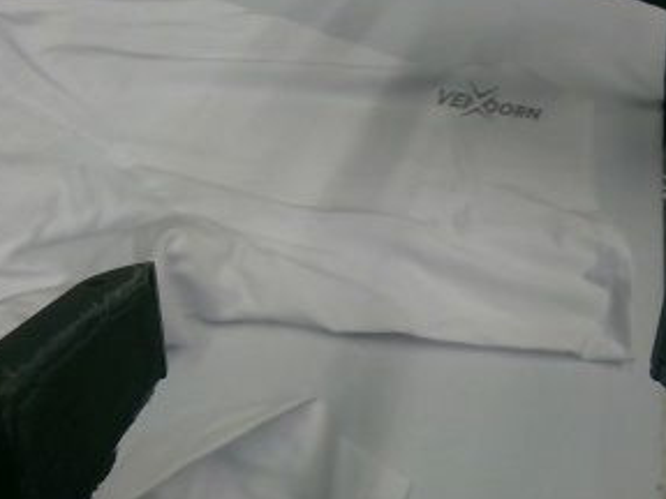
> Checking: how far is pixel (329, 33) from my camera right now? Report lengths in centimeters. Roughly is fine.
33 centimeters
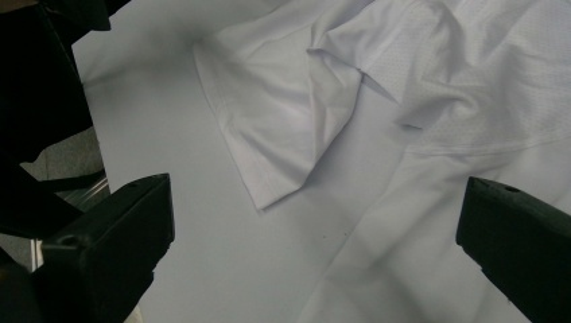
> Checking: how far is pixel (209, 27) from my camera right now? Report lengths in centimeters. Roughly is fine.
30 centimeters
